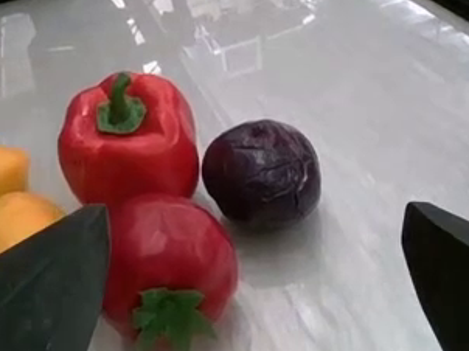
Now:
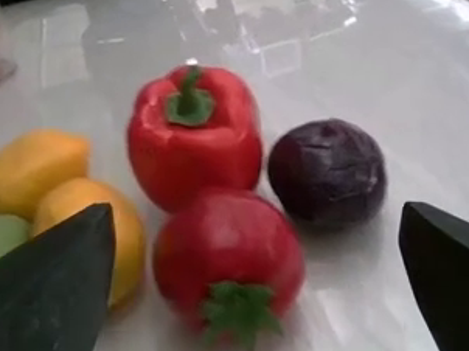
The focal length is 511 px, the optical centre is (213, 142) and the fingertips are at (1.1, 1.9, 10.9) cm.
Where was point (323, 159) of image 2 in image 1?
[255, 159]
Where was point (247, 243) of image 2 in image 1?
[177, 248]
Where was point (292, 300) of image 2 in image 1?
[226, 303]
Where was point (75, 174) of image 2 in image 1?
[11, 188]
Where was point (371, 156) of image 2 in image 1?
[303, 154]
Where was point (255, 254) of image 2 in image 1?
[185, 259]
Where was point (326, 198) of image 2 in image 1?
[259, 198]
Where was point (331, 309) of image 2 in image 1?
[270, 310]
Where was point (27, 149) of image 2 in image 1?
out of view
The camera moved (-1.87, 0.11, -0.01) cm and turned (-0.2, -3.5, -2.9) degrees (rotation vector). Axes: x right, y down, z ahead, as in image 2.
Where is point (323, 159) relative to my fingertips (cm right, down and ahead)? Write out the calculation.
Same point in image 1: (255, 159)
Lens distortion: small
With the camera's turn undone = (255, 159) rotated by (0.2, 3.5, 2.9) degrees = (286, 160)
Disparity in x = 286 − 323 = -37 px
Pixels from centre = 286 − 213 = 73 px
Depth = (focal length × move right − pixels from centre × move ahead) / disparity = (511 × (-1.87) − 73 × (-0.01)) / (-37) = (-955.57 − (-0.73)) / (-37) = -954.84 / (-37) = 25.8 cm
Right of the camera = (x − centre x) × depth / focal length = (323 − 213) × 25.8 / 511 = 5.6 cm
Down from the camera = (y − centre y) × depth / focal length = (159 − 142) × 25.8 / 511 = 0.9 cm
Offset = (right, down, depth) − fingertips = (5.6, 0.9, 25.8) − (1.1, 1.9, 10.9) = (4.5, -1.0, 14.9) cm
If I closed now, would that point be between the fingertips? no
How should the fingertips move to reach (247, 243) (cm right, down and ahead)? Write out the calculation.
Same point in image 1: (177, 248)
Lens distortion: small
With the camera's turn undone = (177, 248) rotated by (0.2, 3.5, 2.9) degrees = (203, 245)
Disparity in x = 203 − 247 = -44 px
Pixels from centre = 203 − 213 = -10 px
Depth = (focal length × move right − pixels from centre × move ahead) / disparity = (511 × (-1.87) − (-10) × (-0.01)) / (-44) = (-955.57 − 0.1) / (-44) = -955.67 / (-44) = 21.7 cm
Right of the camera = (x − centre x) × depth / focal length = (247 − 213) × 21.7 / 511 = 1.4 cm
Down from the camera = (y − centre y) × depth / focal length = (243 − 142) × 21.7 / 511 = 4.3 cm
Offset = (right, down, depth) − fingertips = (1.4, 4.3, 21.7) − (1.1, 1.9, 10.9) = (0.3, 2.4, 10.8) cm
If I closed now, would that point be between the fingertips? no
